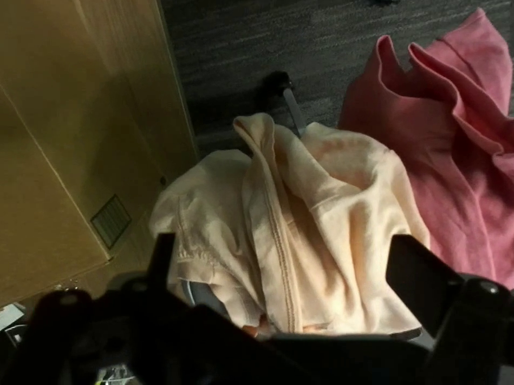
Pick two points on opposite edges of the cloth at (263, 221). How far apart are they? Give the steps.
Physical span ~ 20.0 cm
Opposite edges: (153, 209), (427, 240)
Span in the image = sqrt((427 - 153)**2 + (240 - 209)**2) = 276 px
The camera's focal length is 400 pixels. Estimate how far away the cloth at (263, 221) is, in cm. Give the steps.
Depth = focal length * physical span / span in the image = 400 * 20.0 / 276 = 29.0 cm
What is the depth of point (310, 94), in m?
1.277
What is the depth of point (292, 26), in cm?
121.2
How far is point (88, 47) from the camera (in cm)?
56.2
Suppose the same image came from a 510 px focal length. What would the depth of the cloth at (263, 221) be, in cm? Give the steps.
Depth = focal length * physical span / span in the image = 510 * 20.0 / 276 = 37.0 cm
